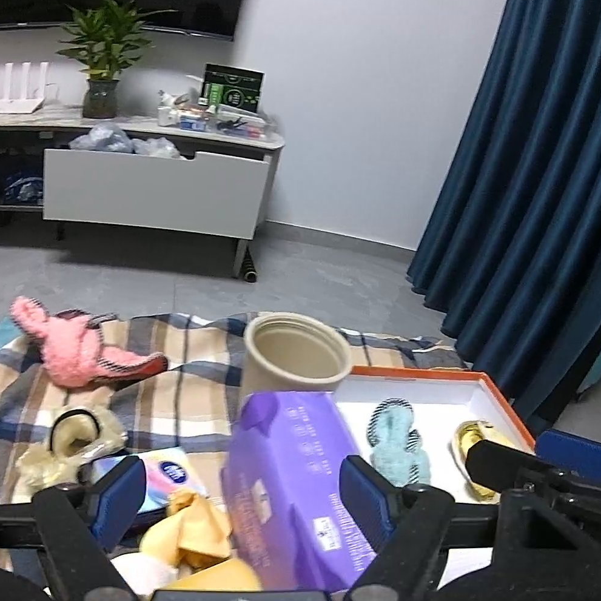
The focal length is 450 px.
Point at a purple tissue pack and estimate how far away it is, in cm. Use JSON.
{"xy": [293, 487], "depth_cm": 25.6}
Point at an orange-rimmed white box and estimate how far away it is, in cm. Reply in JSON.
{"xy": [481, 384], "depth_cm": 48.4}
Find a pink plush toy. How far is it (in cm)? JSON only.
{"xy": [81, 350], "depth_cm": 39.5}
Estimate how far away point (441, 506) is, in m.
0.089
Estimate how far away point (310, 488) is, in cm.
25.7
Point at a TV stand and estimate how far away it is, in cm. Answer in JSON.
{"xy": [154, 184], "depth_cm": 113.0}
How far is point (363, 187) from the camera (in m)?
1.672
